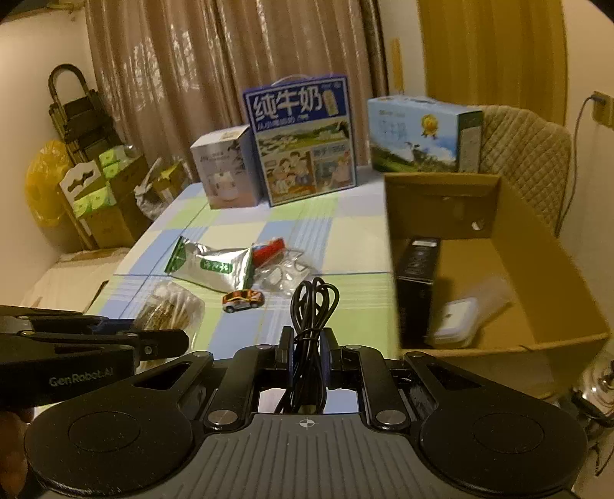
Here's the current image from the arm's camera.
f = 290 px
[request] Which lies at a shorter distance from the camera: the padded chair at (526, 153) or the black box at (416, 272)?
[reply] The black box
[request] Which lies at a shorter distance from the camera: the open cardboard box at (537, 245) or the spot at pixel (203, 152)?
[reply] The open cardboard box at (537, 245)
[request] Which lies at a shorter distance from the camera: the spot at pixel (72, 273) or the white case at (454, 318)?
[reply] The white case at (454, 318)
[request] Which lies at a shorter distance from the camera: the spot at pixel (504, 333) or the spot at pixel (179, 78)?
[reply] The spot at pixel (504, 333)
[request] Which lies at a shorter distance from the camera: the spot at pixel (315, 444) or the spot at pixel (352, 263)?
[reply] The spot at pixel (315, 444)
